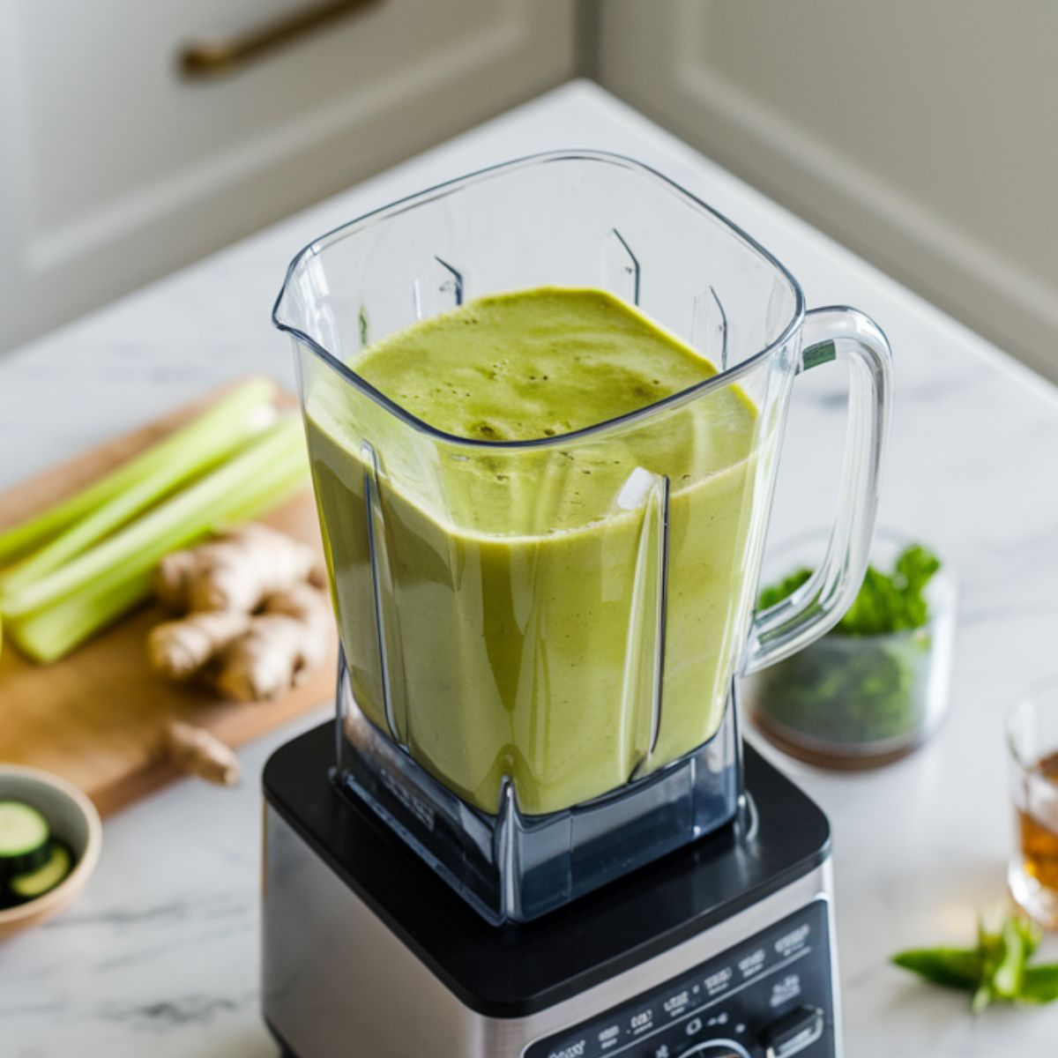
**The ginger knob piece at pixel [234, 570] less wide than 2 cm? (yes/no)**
No.

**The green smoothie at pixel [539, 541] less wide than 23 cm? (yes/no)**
Yes.

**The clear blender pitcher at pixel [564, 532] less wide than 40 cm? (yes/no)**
Yes.

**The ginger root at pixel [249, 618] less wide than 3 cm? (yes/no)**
No.

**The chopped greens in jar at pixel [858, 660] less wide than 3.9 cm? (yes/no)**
No.

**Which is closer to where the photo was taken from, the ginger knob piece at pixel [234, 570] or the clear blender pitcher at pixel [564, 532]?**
The clear blender pitcher.

